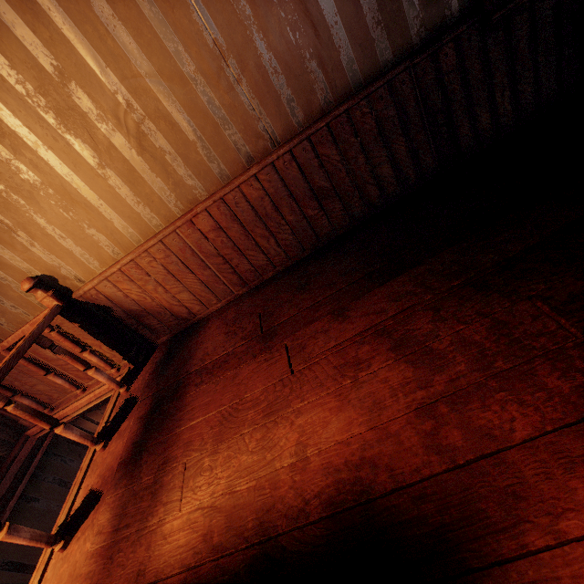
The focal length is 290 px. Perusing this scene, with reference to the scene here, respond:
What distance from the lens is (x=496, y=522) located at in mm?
880

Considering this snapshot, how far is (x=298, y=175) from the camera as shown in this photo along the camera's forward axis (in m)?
2.21

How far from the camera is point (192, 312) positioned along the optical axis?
2799 millimetres

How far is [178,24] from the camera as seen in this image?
1.69 m

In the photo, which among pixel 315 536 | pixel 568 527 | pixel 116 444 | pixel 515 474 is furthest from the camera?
pixel 116 444

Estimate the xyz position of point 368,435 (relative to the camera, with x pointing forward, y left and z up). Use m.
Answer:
(1.25, -0.33, -0.62)

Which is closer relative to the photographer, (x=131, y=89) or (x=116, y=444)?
(x=131, y=89)

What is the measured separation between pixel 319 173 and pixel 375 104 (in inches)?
22.7

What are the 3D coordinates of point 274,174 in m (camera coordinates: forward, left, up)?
(2.19, 0.13, 0.88)

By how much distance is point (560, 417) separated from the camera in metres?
0.97

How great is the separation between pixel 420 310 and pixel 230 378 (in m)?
1.29

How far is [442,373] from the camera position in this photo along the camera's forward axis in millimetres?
1268

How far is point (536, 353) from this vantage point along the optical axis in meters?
1.13

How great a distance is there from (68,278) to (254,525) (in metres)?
2.41

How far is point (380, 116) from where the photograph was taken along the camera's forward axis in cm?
206

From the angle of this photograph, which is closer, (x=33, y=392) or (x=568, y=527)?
(x=568, y=527)

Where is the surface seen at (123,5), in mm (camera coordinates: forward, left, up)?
(1624, 936, 1591)

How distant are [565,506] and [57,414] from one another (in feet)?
13.2

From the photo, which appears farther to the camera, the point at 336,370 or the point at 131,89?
the point at 131,89

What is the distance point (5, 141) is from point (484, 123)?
3323mm

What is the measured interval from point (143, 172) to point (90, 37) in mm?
743

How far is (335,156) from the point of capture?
2.17 meters

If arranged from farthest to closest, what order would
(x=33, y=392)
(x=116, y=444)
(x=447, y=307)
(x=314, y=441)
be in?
1. (x=33, y=392)
2. (x=116, y=444)
3. (x=447, y=307)
4. (x=314, y=441)
